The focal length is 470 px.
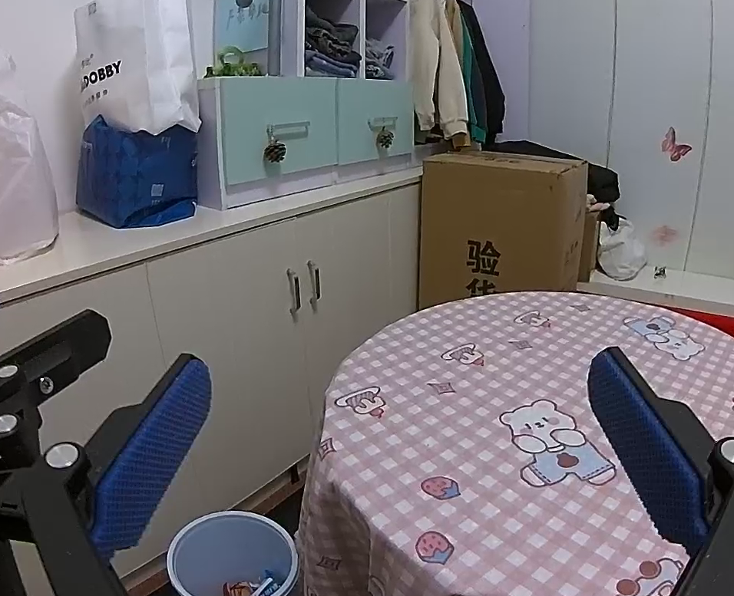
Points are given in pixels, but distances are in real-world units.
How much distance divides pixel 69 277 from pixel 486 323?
64.8 centimetres

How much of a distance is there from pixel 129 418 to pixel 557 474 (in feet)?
1.25

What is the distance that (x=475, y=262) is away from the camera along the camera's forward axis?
1369 millimetres

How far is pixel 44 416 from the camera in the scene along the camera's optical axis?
25.87 inches

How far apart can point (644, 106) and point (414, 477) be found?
67.33 inches

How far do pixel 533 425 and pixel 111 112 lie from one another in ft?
3.06

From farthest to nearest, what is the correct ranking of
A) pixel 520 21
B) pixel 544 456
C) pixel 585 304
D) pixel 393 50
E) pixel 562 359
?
pixel 520 21, pixel 393 50, pixel 585 304, pixel 562 359, pixel 544 456

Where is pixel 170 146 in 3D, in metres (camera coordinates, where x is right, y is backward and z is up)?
(-0.411, -0.887, 0.298)

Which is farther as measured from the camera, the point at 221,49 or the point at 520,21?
the point at 520,21

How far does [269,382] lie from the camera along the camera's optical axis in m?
1.10

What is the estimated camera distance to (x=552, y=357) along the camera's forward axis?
0.56 meters

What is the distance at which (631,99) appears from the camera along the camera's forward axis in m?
1.49

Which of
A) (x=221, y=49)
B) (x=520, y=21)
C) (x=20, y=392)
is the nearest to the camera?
(x=20, y=392)

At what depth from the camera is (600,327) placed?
0.61 m

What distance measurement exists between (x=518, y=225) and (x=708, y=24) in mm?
1136

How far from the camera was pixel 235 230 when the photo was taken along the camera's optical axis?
91.8 centimetres

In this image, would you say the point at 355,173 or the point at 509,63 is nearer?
the point at 355,173

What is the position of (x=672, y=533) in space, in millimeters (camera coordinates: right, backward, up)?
(55, -67, -47)

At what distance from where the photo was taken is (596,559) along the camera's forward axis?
28.3 cm

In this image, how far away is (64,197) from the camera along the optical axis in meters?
1.00

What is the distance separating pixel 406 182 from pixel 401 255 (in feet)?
0.73

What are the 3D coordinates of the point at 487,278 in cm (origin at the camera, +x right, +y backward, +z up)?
(35.1, -136.5, 5.3)

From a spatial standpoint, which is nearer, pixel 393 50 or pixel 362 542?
pixel 362 542
